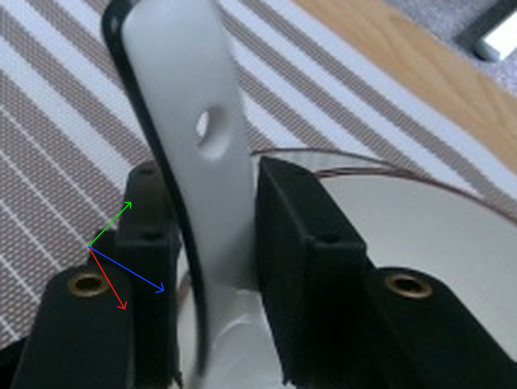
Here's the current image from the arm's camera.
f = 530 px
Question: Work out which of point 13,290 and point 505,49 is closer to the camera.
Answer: Point 13,290.

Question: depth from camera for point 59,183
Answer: 192mm.

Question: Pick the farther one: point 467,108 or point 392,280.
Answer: Point 467,108.

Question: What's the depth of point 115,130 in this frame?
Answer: 212mm.

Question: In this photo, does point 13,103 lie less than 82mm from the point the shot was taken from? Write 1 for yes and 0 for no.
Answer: 0

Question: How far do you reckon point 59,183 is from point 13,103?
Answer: 43mm.

